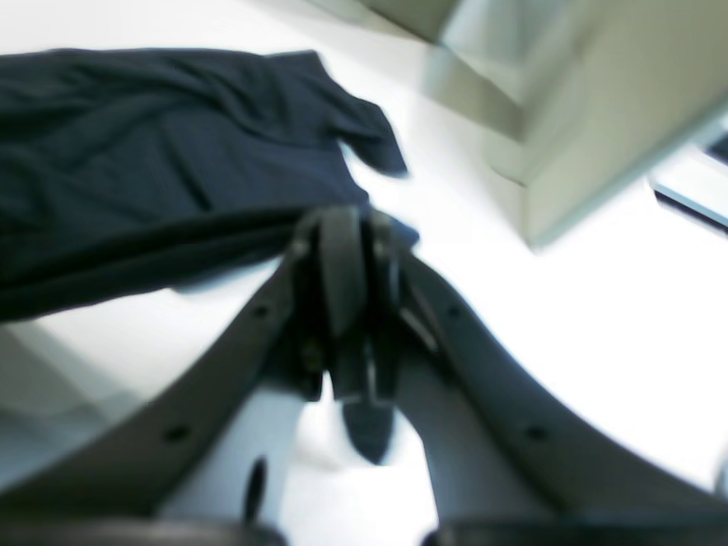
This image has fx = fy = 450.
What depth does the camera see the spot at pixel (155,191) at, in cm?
It's 33 cm away.
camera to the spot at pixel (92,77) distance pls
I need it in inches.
Roughly 14 in.
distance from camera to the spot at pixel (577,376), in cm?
Depth: 42 cm.
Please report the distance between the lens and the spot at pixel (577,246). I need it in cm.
Somewhere near 52 cm.
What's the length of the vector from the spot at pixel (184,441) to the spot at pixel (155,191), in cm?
Straight line: 32 cm.
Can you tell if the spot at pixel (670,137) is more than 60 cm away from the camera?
No.
